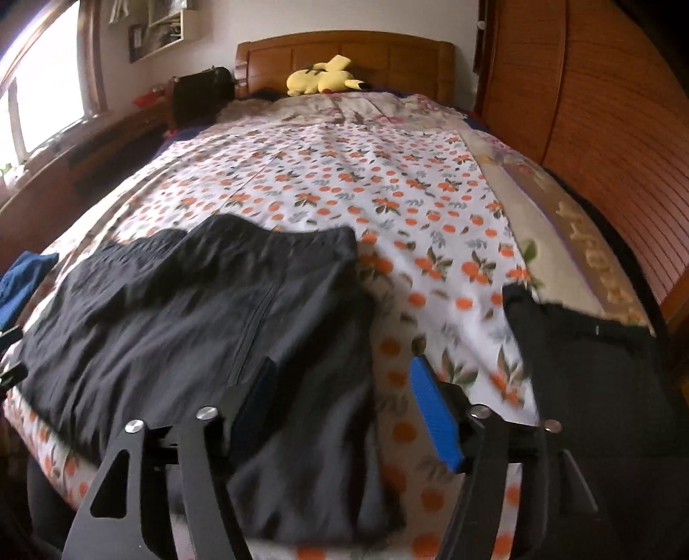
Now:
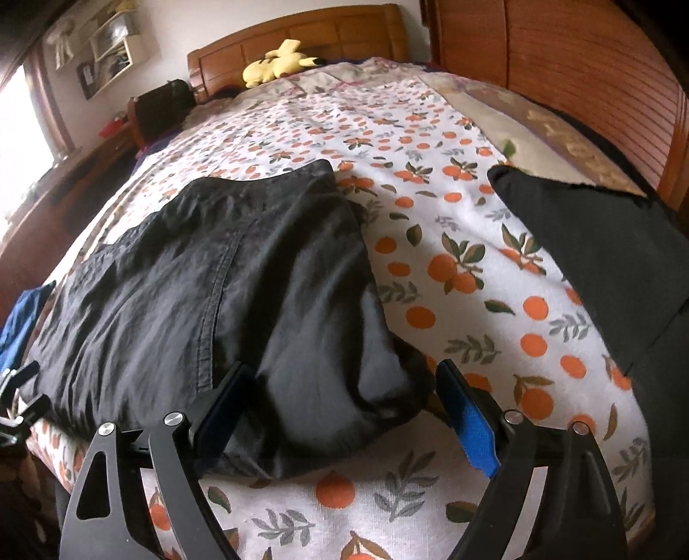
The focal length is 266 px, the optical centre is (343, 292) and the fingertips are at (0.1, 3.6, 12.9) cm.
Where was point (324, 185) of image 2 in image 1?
[346, 279]
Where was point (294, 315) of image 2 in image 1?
[301, 438]
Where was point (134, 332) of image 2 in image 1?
[146, 390]
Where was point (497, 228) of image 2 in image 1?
[494, 351]
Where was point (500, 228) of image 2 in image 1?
[498, 352]
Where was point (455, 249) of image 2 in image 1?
[451, 370]
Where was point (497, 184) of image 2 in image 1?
[508, 309]
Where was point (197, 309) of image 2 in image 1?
[213, 398]
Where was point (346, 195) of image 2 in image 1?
[364, 281]
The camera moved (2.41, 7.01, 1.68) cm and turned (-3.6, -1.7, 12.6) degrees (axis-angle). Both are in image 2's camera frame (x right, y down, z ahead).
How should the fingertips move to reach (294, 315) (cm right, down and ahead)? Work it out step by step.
Same point in image 1: (301, 438)
Lens distortion: too large to triangulate
Estimated depth ≈ 13.8 cm
Right of the camera = (x − centre x) × depth ÷ focal length = (294 − 343) × 13.8 ÷ 266 = -2.5 cm
Down from the camera = (y − centre y) × depth ÷ focal length = (315 − 292) × 13.8 ÷ 266 = 1.2 cm
Offset = (right, down, depth) − fingertips = (-2.5, 1.2, 13.8) − (0.1, 3.6, 12.9) = (-2.6, -2.4, 0.9) cm
If I closed now, would that point be between the fingertips? no
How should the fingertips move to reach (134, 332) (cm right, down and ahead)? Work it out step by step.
Same point in image 1: (146, 390)
Lens distortion: too large to triangulate
Estimated depth ≈ 15.3 cm
Right of the camera ≈ -15.9 cm
Down from the camera ≈ 3.0 cm
Offset = (right, down, depth) − fingertips = (-15.9, 3.0, 15.3) − (0.1, 3.6, 12.9) = (-16.0, -0.6, 2.4) cm
If I closed now, would that point be between the fingertips? no
